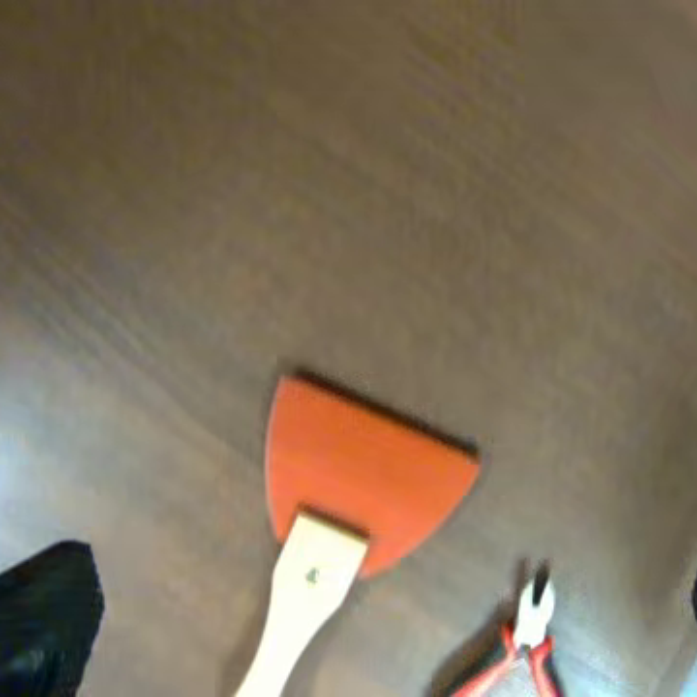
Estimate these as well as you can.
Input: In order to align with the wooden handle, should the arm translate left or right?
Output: left
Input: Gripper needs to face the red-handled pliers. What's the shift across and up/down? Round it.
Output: Move 0.06 m to the right and 0.19 m down.
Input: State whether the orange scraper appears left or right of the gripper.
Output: Left!
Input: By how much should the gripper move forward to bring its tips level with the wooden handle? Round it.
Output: Approximately 0.14 m.
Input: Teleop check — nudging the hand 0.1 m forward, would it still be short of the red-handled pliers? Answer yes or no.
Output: Yes.
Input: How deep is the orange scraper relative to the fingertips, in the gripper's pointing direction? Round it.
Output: About 0.16 m.
